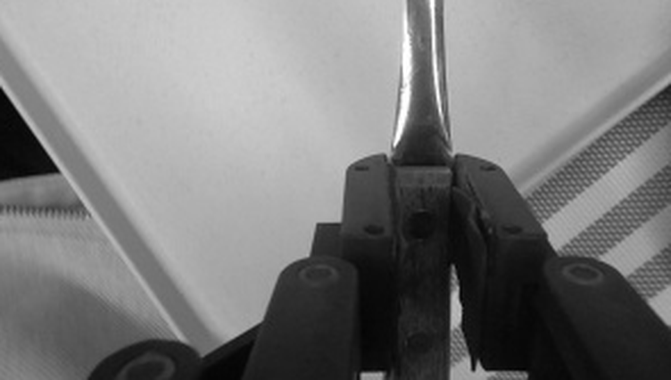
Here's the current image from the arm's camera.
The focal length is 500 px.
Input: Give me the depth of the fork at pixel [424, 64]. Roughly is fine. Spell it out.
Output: ninety-three millimetres
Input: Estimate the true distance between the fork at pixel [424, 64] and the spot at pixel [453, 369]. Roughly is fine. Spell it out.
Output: one hundred forty-two millimetres
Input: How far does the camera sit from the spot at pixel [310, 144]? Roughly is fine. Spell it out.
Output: two hundred four millimetres
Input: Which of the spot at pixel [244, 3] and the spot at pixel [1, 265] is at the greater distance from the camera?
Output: the spot at pixel [1, 265]
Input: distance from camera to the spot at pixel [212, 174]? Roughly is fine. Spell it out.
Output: two hundred fifteen millimetres
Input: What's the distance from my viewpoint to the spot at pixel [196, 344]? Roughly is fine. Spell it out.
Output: two hundred fourteen millimetres
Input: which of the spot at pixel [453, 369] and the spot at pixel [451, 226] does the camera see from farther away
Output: the spot at pixel [453, 369]
